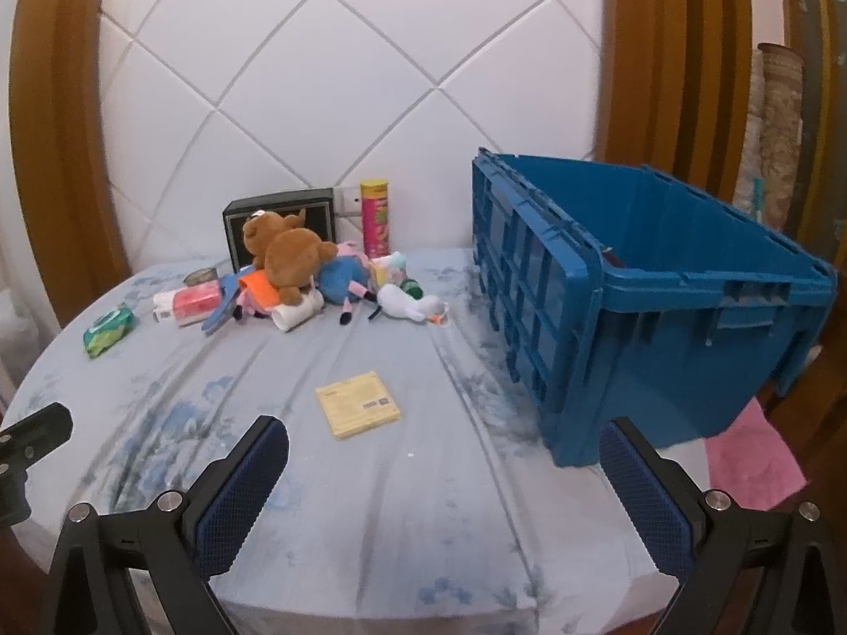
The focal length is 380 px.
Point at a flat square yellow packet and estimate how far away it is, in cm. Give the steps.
Location: (358, 402)
Endpoints: (324, 416), (388, 393)
Size in pixels = sqrt((388 - 324)^2 + (416 - 393)^2) = 68 px
True size: about 9.9 cm
Distance from the camera = focal length * true size / size in pixels = 380 * 9.9 / 68 = 55.3 cm
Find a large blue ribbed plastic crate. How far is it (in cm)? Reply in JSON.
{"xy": [653, 313], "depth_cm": 28.6}
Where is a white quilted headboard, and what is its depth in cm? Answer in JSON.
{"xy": [329, 42], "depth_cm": 74.2}
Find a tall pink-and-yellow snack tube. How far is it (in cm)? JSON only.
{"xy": [376, 224], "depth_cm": 89.3}
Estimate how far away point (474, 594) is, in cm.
30.5
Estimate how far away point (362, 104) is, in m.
0.842
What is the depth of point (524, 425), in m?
0.507
